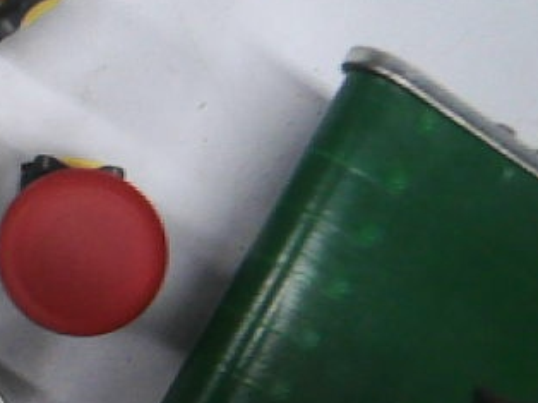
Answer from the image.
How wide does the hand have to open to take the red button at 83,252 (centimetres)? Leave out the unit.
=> 3.7
